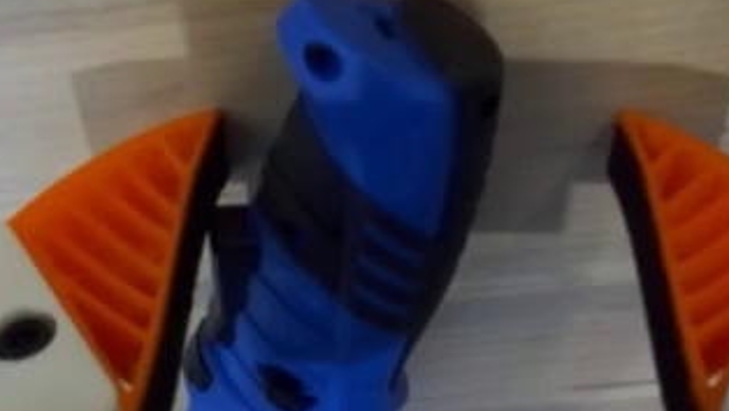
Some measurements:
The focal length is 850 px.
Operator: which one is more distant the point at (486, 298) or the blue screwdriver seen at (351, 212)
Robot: The point at (486, 298), it's more distant.
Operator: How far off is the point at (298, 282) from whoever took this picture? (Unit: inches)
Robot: 7.0 in, roughly.
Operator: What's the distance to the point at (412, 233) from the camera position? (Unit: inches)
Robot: 6.8 in.
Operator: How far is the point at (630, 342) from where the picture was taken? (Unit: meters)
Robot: Looks like 0.244 m.
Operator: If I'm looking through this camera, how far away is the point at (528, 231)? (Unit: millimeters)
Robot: The camera is 217 mm from the point at (528, 231).
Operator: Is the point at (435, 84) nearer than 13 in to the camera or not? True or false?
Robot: True
